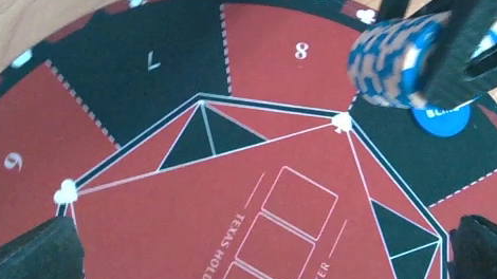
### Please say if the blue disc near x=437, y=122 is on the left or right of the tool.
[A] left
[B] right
[B] right

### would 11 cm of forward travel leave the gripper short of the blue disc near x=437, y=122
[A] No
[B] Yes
[B] Yes

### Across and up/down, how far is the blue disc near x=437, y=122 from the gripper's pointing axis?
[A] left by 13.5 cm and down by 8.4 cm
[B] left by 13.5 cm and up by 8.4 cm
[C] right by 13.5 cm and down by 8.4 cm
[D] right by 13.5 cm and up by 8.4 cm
[C] right by 13.5 cm and down by 8.4 cm

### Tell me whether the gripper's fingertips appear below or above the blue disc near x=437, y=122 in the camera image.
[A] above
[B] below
[B] below

